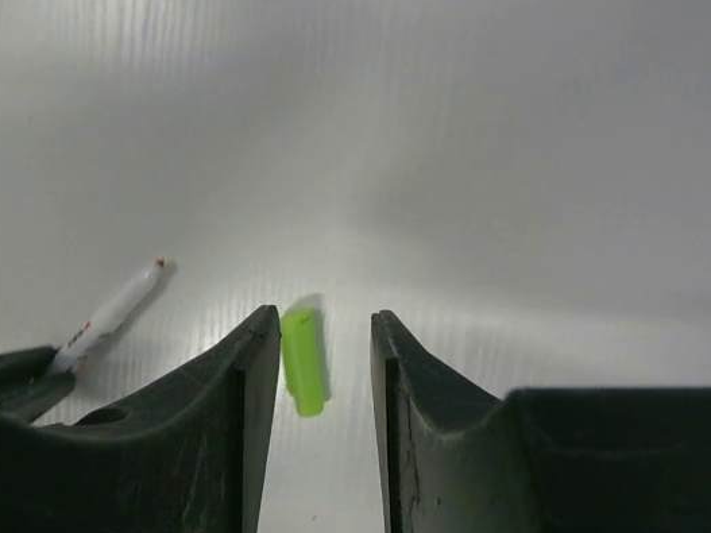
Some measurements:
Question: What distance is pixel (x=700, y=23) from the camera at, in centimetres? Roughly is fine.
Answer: About 17 cm

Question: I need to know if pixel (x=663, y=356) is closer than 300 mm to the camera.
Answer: Yes

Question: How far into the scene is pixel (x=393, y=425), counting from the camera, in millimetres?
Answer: About 72 mm

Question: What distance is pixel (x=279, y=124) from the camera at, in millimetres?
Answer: About 192 mm

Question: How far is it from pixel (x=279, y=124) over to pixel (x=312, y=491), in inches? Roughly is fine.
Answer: About 6 in

